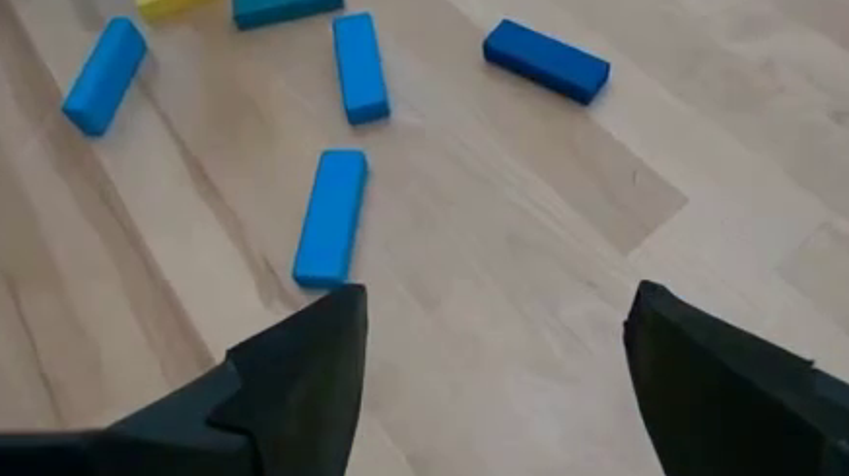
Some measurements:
To make space for a caption beside the blue block seen at [560, 67], away from the blue bar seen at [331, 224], should the image be padded on the right or left edge?

right

With zero at the image's left edge, would a horizontal ruler reading at the blue bar exceed one at the blue block seen at [560, 67]?

no

